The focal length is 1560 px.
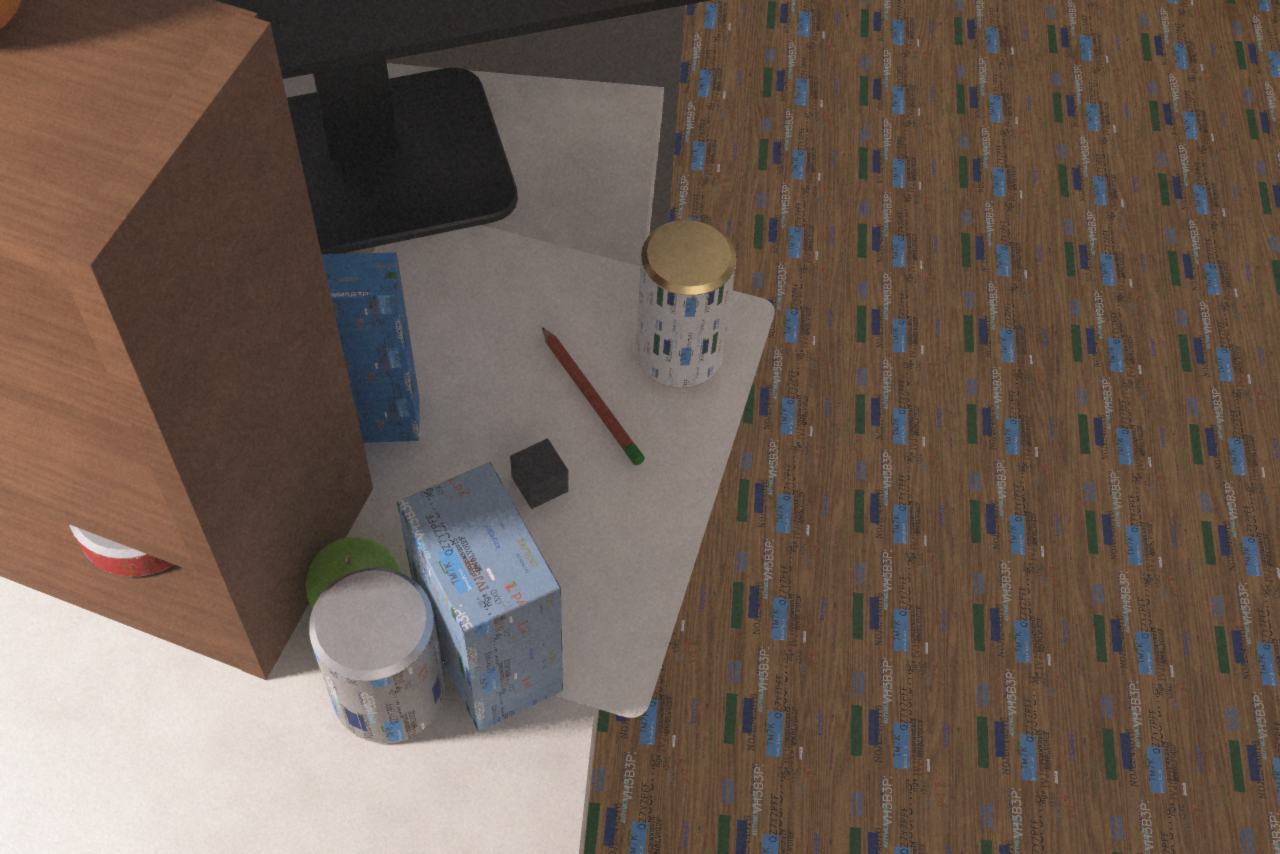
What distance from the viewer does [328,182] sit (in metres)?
1.244

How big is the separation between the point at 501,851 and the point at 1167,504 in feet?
4.973

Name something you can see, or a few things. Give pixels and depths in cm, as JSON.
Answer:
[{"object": "can", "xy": [379, 654], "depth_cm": 91.9}, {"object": "pencil", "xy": [594, 398], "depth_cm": 114.2}]

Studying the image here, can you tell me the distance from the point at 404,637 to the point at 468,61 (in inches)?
30.01

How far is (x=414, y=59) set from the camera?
1.520 metres

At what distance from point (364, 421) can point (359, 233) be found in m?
0.189

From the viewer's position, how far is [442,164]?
125.9 cm

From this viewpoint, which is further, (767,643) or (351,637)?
(767,643)

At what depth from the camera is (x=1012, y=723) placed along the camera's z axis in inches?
80.14

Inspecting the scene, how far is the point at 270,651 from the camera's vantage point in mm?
1015

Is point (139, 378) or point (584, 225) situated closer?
point (139, 378)

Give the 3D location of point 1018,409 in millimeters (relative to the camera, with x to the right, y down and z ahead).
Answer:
(560, -26, 2302)

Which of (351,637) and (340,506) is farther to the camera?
(340,506)

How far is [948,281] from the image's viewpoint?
2.426m

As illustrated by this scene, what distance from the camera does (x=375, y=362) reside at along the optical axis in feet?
3.417

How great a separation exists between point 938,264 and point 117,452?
67.85 inches

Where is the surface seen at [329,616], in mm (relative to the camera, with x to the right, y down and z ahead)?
(-186, 113, 931)

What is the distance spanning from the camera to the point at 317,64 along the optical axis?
1.157 meters
